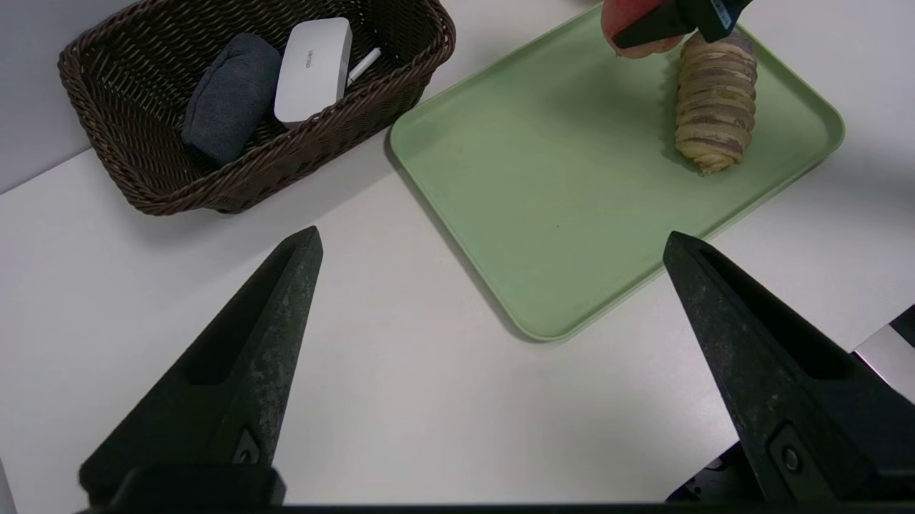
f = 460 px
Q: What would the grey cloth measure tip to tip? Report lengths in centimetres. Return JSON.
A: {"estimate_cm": 12.5}
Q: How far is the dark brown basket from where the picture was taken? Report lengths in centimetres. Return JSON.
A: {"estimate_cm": 41.9}
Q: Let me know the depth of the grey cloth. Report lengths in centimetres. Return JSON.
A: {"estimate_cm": 42.1}
